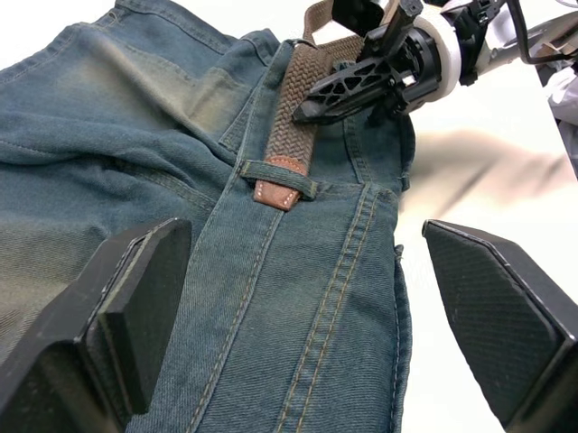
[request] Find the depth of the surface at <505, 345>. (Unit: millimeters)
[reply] The camera is 68 mm from the surface at <505, 345>.
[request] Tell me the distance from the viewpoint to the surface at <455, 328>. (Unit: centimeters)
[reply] 8.5 cm, roughly.
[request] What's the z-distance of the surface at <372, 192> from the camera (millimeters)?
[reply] Roughly 268 mm from the viewpoint.
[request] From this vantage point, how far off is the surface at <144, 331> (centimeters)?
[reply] Its depth is about 6.7 cm.
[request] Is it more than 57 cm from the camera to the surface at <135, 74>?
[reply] No.
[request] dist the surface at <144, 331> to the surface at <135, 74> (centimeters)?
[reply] Roughly 27.9 cm in a straight line.
